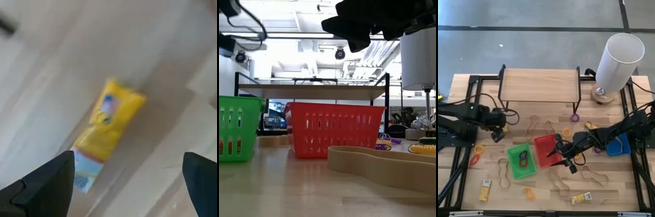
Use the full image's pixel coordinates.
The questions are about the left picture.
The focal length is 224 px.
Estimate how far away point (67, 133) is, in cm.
19.8
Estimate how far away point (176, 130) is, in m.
0.194
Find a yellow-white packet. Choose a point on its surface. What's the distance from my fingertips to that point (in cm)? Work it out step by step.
Where the fingertips would meet: at (128, 164), depth ≈ 11.0 cm
Yellow-white packet: at (105, 131), depth ≈ 17.3 cm
Forward = object depth - fingertip depth = 17.3 - 11.0 = 6.3 cm
Right of the fingertips ≈ -1.2 cm
Down from the fingertips ≈ -1.5 cm
Total distance = √(forward² + right² + down²) = √(6.3² + (-1.2)² + (-1.5)²) = 6.6 cm
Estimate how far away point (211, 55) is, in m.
0.185
